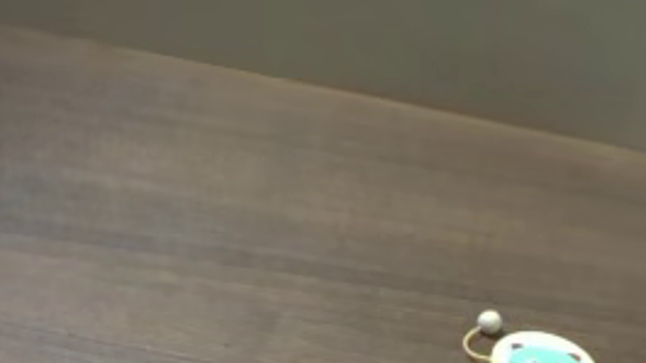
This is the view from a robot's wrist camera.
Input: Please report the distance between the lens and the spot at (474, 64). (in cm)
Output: 59.6
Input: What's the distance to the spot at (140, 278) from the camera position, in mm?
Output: 401
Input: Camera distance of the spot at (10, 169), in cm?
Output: 47.8
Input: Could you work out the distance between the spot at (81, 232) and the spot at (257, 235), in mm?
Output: 87
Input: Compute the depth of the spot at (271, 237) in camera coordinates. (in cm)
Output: 44.3
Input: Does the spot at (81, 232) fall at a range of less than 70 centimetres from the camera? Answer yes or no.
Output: Yes.
